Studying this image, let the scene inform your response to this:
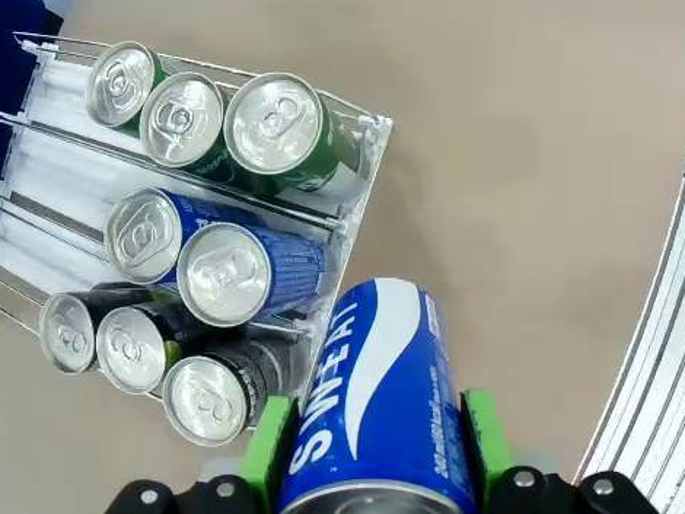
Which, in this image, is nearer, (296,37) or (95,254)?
(296,37)

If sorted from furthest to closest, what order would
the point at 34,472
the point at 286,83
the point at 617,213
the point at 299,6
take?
1. the point at 34,472
2. the point at 299,6
3. the point at 617,213
4. the point at 286,83

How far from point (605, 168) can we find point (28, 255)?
0.518 metres

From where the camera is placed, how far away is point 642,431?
0.459 meters

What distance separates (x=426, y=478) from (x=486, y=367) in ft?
0.923

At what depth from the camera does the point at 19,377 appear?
0.468 meters

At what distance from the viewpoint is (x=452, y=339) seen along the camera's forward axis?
0.374m

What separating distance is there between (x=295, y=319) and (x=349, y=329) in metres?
0.208

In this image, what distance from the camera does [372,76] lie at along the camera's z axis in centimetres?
38.6

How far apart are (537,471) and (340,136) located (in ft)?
0.738

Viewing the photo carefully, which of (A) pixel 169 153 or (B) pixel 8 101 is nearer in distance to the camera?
(A) pixel 169 153

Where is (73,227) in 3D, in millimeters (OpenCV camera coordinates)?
(-249, -26, 442)

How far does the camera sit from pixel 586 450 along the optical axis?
35.0 centimetres

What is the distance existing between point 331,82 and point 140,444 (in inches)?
13.93

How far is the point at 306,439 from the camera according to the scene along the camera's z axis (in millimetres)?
126

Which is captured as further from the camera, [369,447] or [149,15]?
[149,15]

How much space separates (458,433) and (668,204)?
0.310 metres

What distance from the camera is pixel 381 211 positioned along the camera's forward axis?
385mm

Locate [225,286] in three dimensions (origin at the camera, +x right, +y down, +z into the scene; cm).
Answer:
(-5.9, 1.4, 25.8)

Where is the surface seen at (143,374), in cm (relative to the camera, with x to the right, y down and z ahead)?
(-11.8, 6.9, 29.0)

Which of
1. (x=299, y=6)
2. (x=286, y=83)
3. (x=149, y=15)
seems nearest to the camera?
(x=286, y=83)

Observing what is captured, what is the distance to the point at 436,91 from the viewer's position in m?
0.376

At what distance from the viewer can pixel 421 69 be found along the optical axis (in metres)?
0.378
